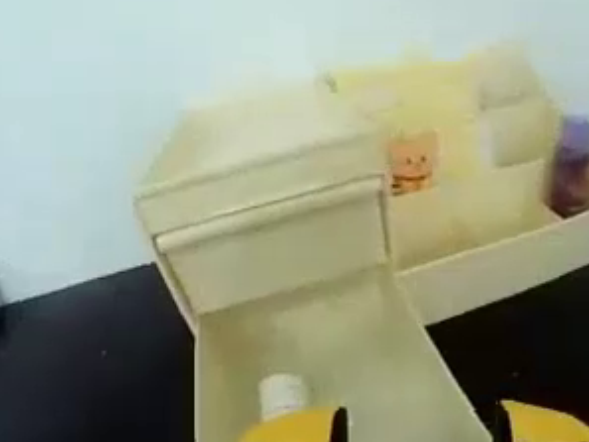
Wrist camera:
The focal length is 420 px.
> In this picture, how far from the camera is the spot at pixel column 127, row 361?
12.9 inches
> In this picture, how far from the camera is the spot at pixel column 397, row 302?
9.8 inches
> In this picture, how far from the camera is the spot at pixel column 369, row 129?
8.2 inches
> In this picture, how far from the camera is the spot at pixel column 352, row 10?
14.5 inches
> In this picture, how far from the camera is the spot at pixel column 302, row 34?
14.8 inches
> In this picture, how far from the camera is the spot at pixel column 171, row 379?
11.7 inches
